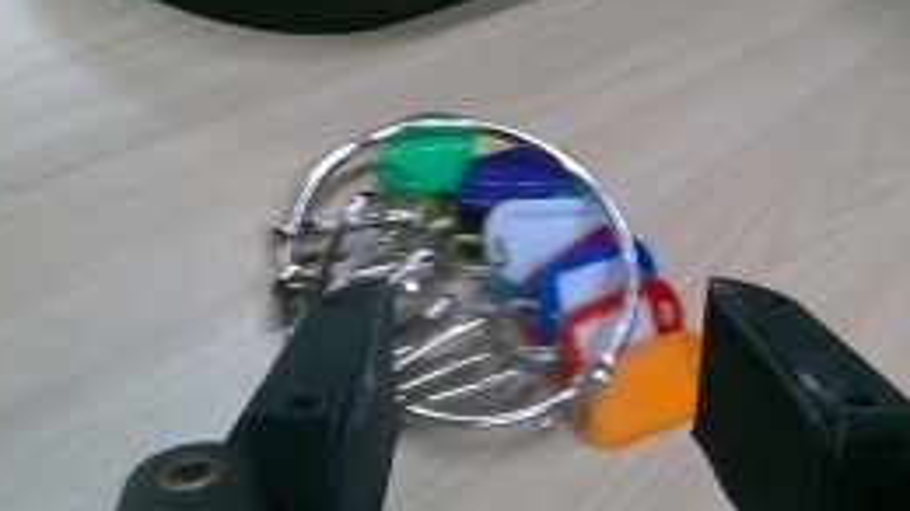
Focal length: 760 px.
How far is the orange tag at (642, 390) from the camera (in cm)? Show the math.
Actual span ≈ 2.1 cm
Endpoints: (628, 349), (656, 432)
Apparent span = √((656 - 628)² + (432 - 349)²) = 88 px
Depth = focal length · actual span / apparent span = 760 · 2.1 / 88 = 18.1 cm
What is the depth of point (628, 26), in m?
0.284
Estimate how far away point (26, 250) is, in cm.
15.6
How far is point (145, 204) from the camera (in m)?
0.172
